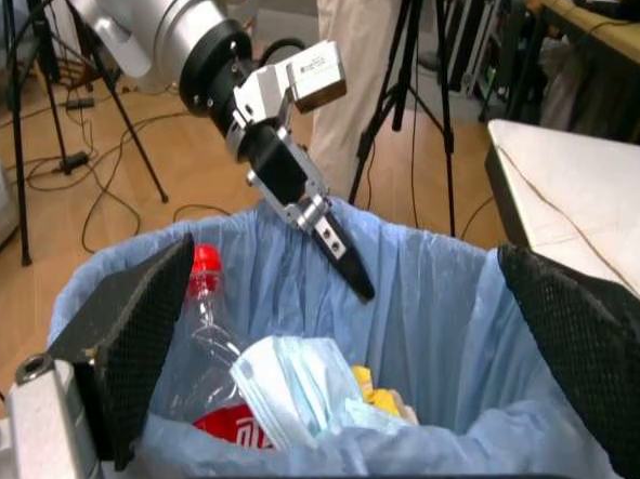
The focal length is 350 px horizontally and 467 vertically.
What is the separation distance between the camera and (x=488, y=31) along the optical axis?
2.795 meters

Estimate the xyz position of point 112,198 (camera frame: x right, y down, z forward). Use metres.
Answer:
(-1.042, -0.154, 1.712)

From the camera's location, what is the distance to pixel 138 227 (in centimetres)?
157.5

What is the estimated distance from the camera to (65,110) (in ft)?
7.296

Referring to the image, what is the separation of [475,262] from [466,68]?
10.317 ft

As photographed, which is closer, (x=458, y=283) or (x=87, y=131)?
(x=458, y=283)

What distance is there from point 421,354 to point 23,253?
1.683 meters

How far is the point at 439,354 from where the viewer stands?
24.4cm

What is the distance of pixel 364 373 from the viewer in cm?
26.0

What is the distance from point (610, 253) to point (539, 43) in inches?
78.13

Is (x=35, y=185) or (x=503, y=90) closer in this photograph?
(x=35, y=185)

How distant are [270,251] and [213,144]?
200.8cm

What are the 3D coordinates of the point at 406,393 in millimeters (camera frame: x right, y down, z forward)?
(65, 86, 263)

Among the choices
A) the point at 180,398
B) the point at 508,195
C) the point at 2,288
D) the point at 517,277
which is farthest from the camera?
the point at 2,288

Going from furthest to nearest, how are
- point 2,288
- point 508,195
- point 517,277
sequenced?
point 2,288 > point 508,195 > point 517,277

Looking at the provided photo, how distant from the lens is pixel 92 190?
68.12 inches

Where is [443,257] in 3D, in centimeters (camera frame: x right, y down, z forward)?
(8.2, 0.9, 23.5)

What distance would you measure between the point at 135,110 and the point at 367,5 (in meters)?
1.911

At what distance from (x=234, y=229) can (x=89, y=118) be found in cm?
249.0

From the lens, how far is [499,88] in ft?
8.350

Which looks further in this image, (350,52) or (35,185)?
(35,185)

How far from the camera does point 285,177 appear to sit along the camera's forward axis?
0.246 m

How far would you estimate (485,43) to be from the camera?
110.88 inches
